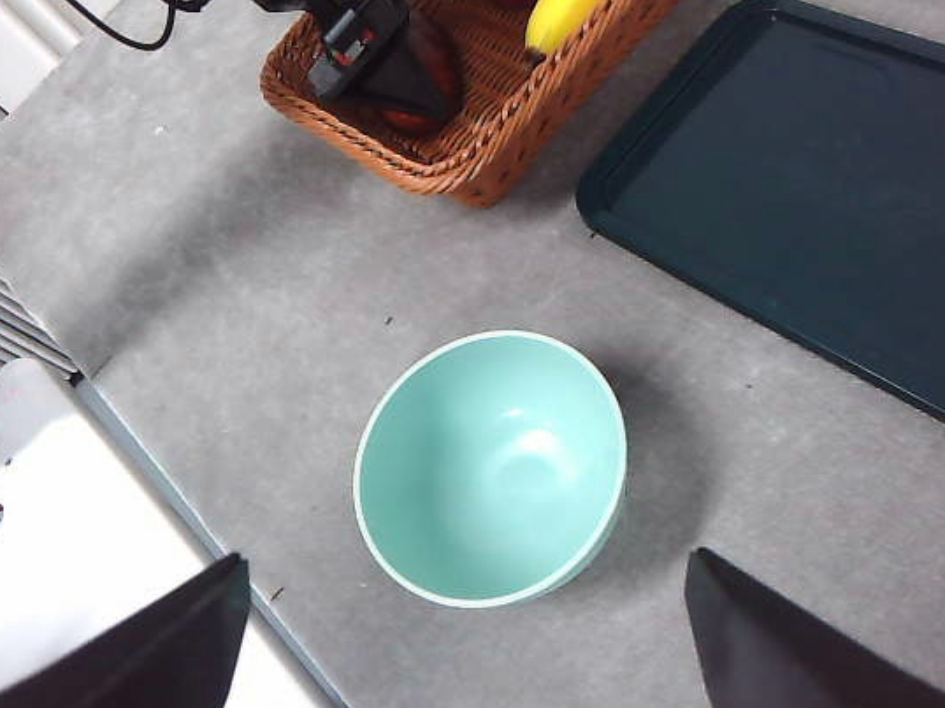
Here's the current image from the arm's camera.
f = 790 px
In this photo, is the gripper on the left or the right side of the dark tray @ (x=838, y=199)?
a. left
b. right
a. left
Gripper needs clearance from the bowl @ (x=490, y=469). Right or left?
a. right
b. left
b. left
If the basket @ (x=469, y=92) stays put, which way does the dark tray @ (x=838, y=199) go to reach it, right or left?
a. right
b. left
b. left
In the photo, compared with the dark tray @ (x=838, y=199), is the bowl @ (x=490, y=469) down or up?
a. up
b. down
b. down
